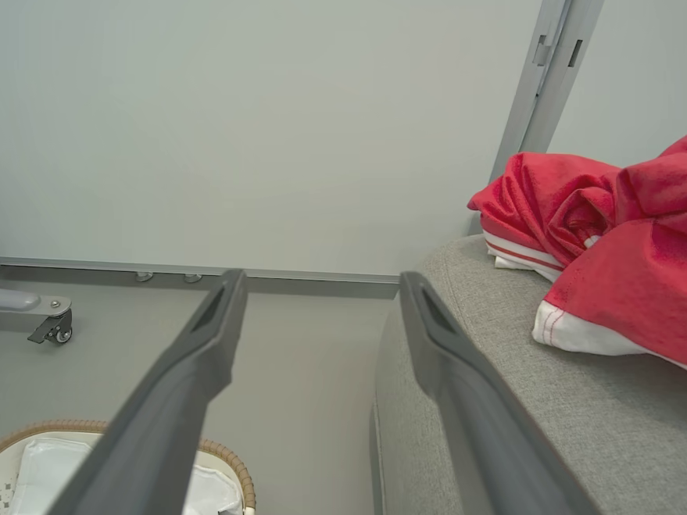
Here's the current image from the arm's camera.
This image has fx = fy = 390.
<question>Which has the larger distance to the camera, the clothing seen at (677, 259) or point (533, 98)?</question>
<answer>point (533, 98)</answer>
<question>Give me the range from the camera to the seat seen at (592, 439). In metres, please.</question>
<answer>around 0.228 metres</answer>
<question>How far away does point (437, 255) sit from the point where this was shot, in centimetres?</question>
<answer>around 42.0 centimetres</answer>
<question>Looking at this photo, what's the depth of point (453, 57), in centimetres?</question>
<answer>around 54.9 centimetres</answer>
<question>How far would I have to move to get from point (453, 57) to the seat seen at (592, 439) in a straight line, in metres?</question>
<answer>around 0.504 metres</answer>
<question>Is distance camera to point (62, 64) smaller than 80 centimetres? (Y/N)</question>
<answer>Y</answer>
